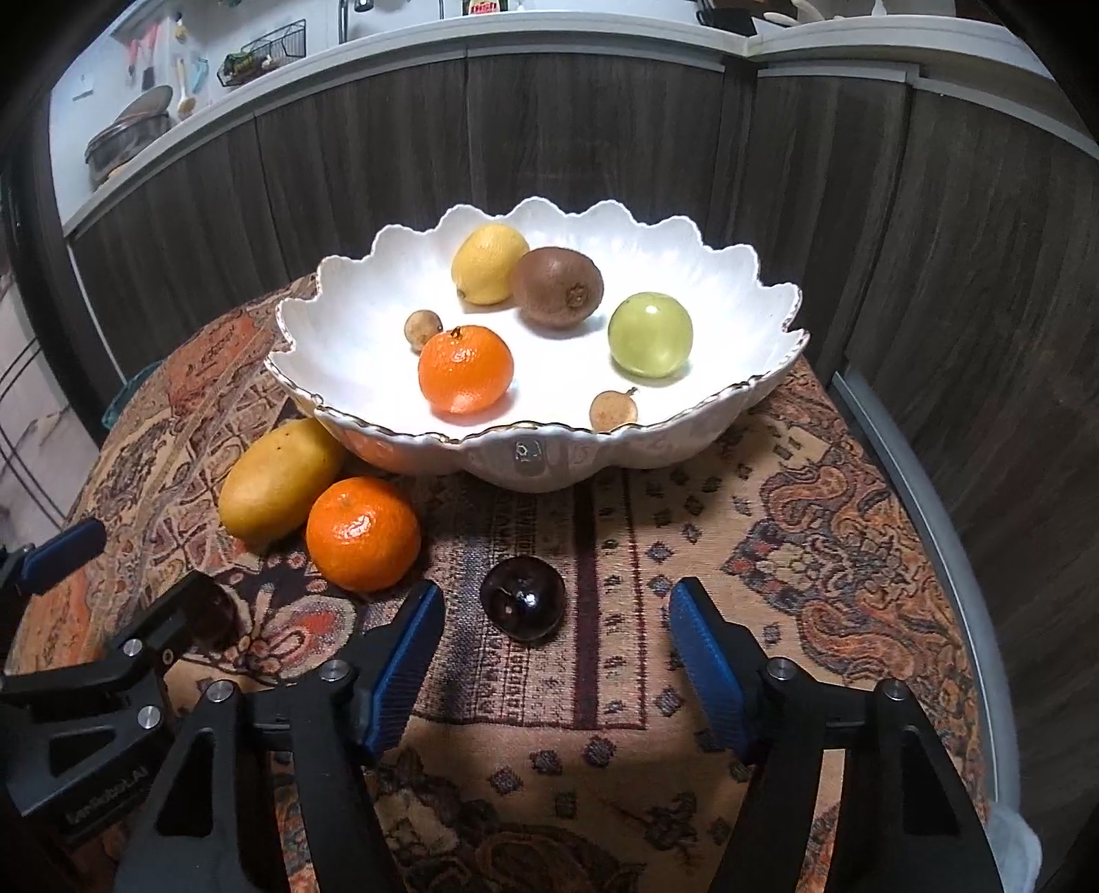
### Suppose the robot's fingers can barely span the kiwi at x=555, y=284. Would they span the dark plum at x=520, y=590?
yes

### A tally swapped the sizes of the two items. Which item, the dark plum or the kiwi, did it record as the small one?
the kiwi

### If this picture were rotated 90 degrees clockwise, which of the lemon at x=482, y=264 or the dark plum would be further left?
the dark plum

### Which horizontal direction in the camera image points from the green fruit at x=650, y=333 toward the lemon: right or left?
left

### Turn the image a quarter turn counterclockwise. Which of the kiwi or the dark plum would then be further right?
the dark plum

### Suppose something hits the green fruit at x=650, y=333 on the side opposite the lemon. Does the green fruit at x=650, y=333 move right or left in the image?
left

